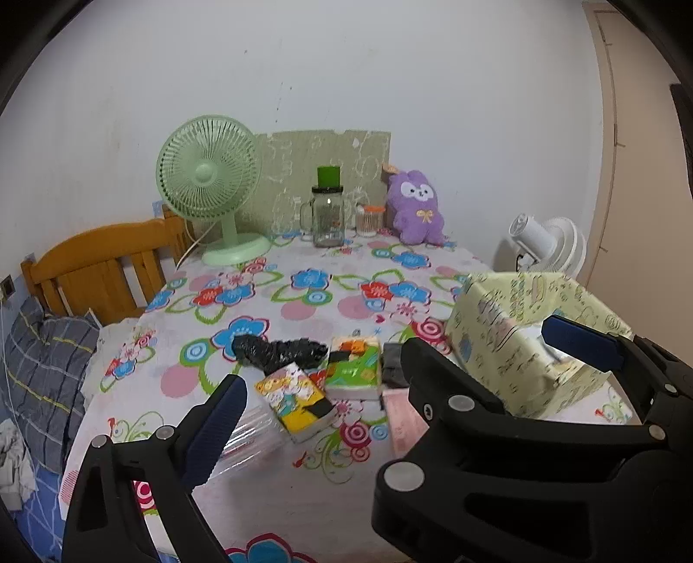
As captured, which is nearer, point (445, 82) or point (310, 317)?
point (310, 317)

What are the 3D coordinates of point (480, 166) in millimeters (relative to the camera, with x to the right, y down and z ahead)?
(414, -431, 694)

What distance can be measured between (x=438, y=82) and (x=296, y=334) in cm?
77.0

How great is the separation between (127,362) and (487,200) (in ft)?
3.314

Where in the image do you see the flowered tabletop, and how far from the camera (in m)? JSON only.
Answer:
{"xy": [303, 303], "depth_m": 0.409}

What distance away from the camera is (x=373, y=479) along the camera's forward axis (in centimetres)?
18.5

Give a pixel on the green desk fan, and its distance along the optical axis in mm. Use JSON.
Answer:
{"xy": [208, 182], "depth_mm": 400}

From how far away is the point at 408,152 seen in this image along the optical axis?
64.7 centimetres

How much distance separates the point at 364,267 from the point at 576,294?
38.5 centimetres

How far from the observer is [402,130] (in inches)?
23.99

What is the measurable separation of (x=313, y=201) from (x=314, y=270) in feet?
0.553

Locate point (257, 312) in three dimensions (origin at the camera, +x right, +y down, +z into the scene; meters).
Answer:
(-0.139, 0.015, 0.389)

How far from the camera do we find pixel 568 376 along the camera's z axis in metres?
0.149

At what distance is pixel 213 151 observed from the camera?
376 millimetres

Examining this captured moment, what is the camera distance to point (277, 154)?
0.594m

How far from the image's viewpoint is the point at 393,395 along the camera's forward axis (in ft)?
0.830

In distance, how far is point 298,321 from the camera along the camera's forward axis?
370 millimetres

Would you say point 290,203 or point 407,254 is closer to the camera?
point 407,254

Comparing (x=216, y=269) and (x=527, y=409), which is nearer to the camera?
(x=527, y=409)
